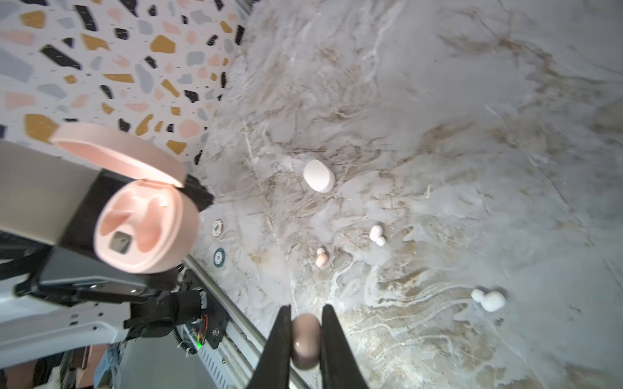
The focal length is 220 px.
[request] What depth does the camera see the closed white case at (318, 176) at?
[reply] 36.2 cm.
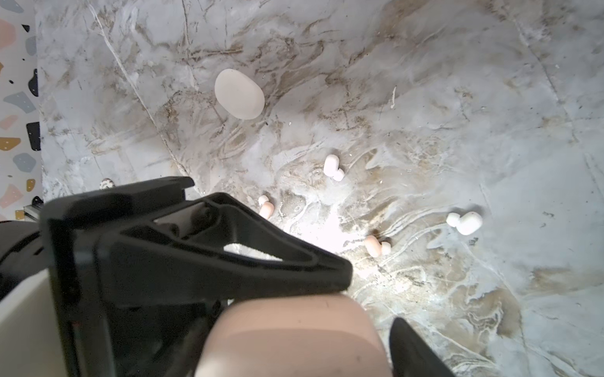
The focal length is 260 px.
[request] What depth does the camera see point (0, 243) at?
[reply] 13.0 cm.
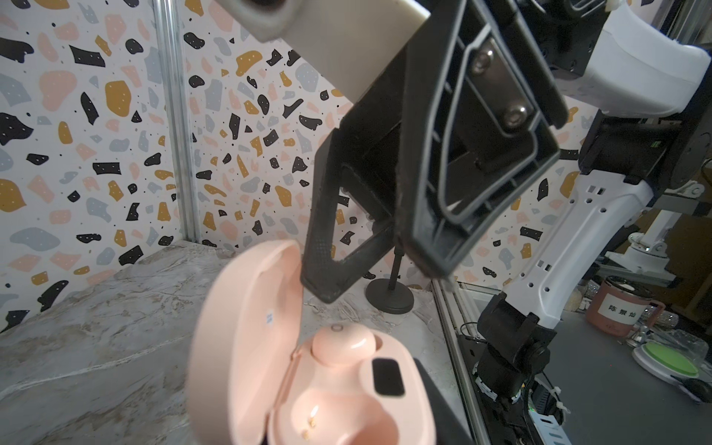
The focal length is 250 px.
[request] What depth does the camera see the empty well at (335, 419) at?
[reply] 6.0 cm.
